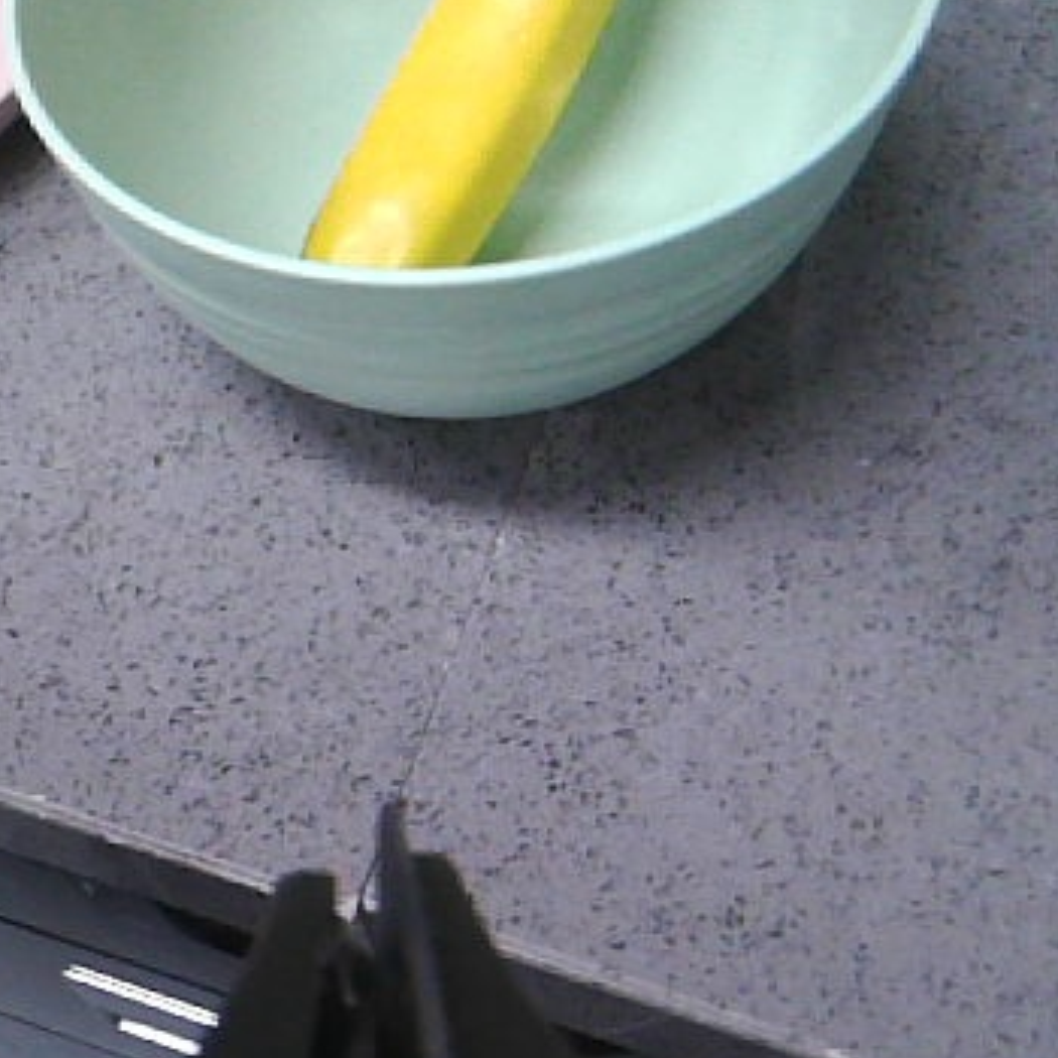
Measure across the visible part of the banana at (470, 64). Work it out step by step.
Physical span ~ 3.9 cm
Edges: (416, 36), (563, 113)
Apparent span = sqrt((563 - 416)**2 + (113 - 36)**2) = 166 px
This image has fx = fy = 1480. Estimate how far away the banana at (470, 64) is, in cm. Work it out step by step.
Depth = focal length * physical span / apparent span = 1480 * 3.9 / 166 = 34.8 cm
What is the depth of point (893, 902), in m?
0.293
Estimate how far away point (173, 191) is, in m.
0.359
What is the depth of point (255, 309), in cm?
28.6
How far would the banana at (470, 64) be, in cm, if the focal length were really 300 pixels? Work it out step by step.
Depth = focal length * physical span / apparent span = 300 * 3.9 / 166 = 7.0 cm
